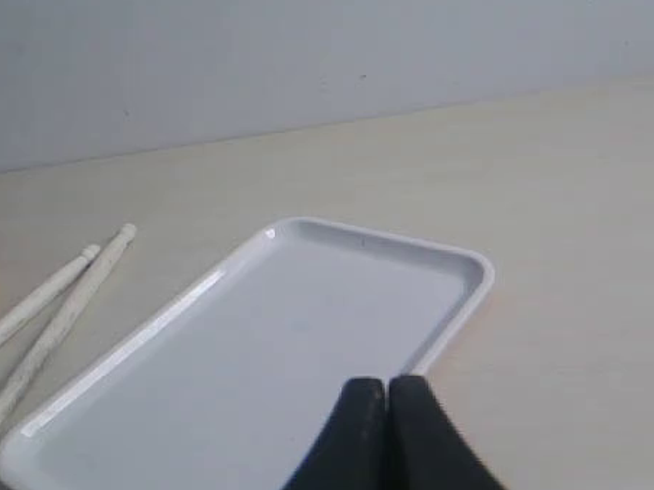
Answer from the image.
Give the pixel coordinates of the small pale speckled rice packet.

Not in the image

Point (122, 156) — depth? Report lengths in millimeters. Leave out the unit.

751

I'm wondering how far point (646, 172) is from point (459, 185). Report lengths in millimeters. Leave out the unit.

133

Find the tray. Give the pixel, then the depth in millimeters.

(275, 377), 410 millimetres

